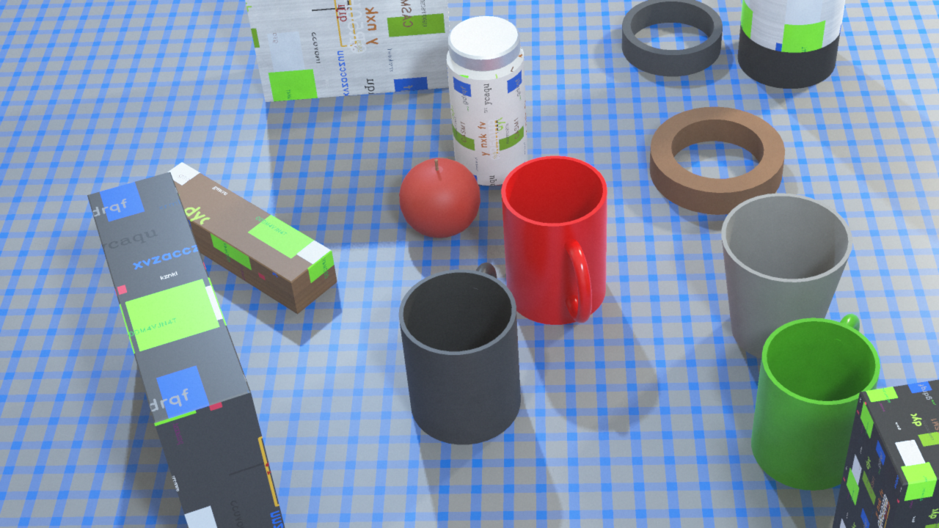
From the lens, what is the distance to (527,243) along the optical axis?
3.455ft

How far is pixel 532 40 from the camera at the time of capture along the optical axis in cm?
136.5

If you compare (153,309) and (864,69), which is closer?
(153,309)

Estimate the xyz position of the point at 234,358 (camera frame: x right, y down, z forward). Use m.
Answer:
(-0.142, 0.058, 0.878)

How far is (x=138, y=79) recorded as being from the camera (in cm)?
135.7

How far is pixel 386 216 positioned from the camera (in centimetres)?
120.3

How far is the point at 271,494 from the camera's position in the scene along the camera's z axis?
92.9 centimetres

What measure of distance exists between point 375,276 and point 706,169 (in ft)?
0.974

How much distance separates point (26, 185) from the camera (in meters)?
1.258

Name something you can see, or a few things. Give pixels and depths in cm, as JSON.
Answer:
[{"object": "box", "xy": [254, 242], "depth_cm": 113.7}]

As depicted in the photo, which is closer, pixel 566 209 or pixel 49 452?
pixel 49 452

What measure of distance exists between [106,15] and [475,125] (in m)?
0.470

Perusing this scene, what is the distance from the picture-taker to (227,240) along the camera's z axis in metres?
1.140

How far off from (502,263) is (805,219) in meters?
0.242

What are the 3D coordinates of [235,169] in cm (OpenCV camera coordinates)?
(-20.2, -8.2, 125.7)

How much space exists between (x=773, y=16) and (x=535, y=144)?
9.09 inches

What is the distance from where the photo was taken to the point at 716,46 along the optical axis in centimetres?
131.5

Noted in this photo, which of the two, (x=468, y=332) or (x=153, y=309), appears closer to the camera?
(x=153, y=309)
